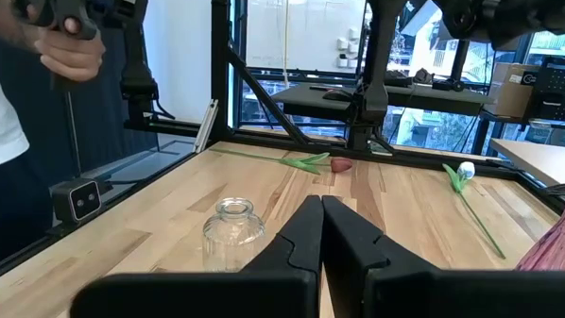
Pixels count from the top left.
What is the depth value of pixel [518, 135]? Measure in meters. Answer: ~2.407 meters
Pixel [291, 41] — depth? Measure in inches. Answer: ~122.9 inches
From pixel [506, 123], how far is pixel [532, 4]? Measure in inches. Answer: ~91.0 inches
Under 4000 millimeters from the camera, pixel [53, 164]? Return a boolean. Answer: True
